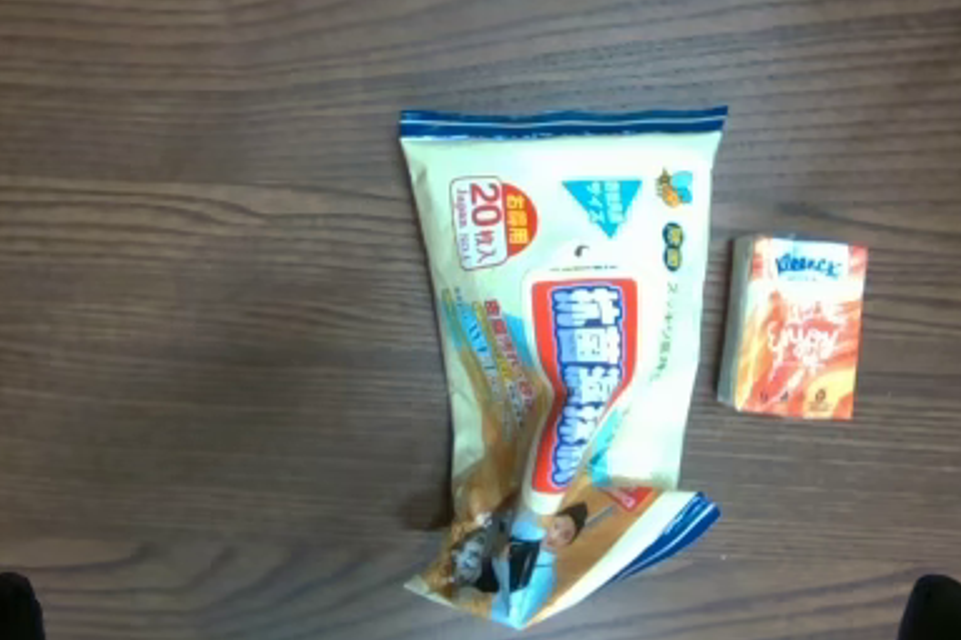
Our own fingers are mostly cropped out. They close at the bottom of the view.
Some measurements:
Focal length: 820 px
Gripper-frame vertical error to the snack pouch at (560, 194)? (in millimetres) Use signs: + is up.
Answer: -22
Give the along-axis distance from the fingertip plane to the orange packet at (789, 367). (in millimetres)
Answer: 229
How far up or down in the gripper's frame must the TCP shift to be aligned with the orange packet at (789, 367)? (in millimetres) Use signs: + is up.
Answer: -90
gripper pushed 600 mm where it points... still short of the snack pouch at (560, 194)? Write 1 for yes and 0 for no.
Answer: 0
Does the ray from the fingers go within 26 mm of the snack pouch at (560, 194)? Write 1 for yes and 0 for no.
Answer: 0
